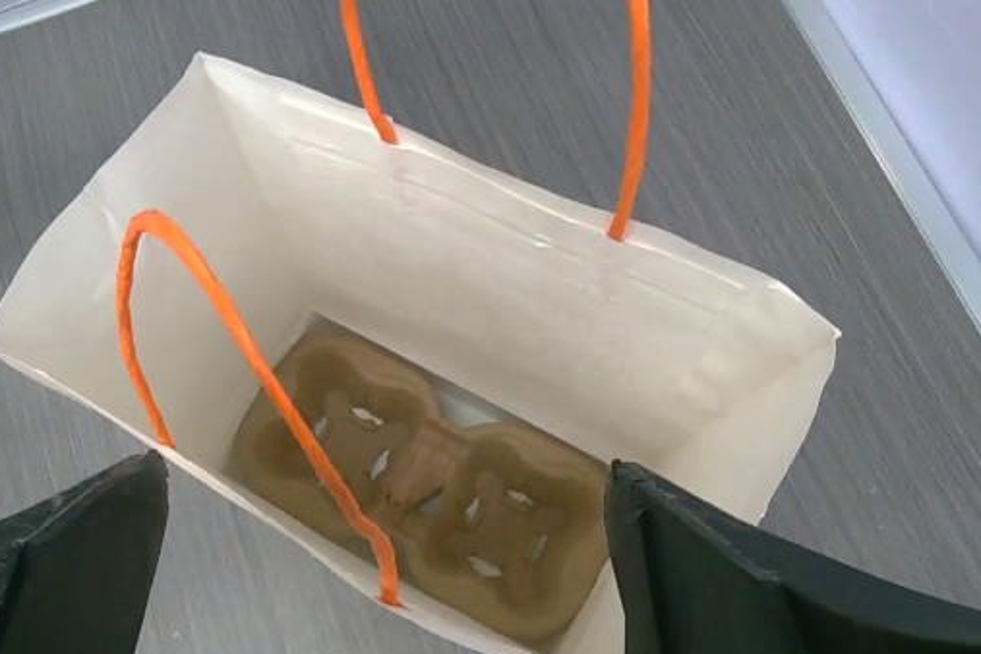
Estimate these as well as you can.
Along the gripper's pointing direction, how far is the fingertip plane from the cardboard carrier at (422, 484)? -> Roughly 6.1 in.
How much left-right adjustment before the fingers are lined up with the cardboard carrier at (422, 484)? -> Right 0.7 in.
